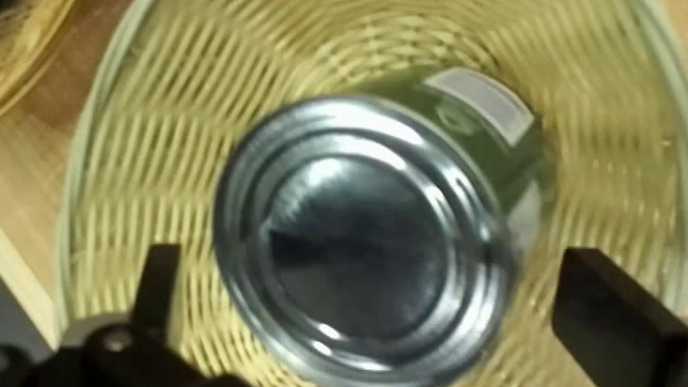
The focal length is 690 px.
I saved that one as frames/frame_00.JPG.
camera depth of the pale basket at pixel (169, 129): 21.2 centimetres
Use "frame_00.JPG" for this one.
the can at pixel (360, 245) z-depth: 15.2 centimetres
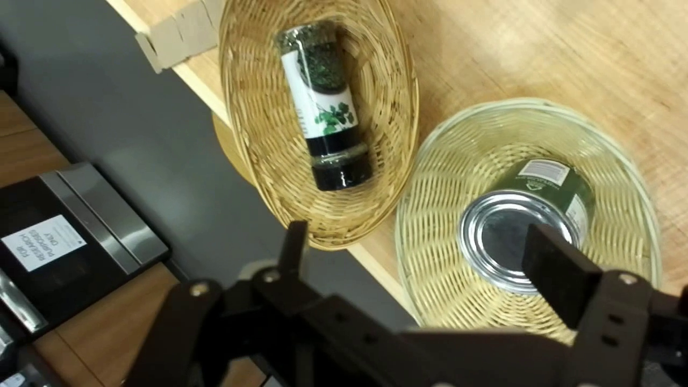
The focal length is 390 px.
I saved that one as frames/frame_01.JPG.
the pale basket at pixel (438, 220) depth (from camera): 31.0 centimetres
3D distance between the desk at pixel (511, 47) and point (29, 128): 302.2 centimetres
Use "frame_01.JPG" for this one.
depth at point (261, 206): 192.3 centimetres
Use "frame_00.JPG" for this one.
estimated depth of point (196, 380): 9.7 centimetres
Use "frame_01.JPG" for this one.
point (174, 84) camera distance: 187.8 centimetres
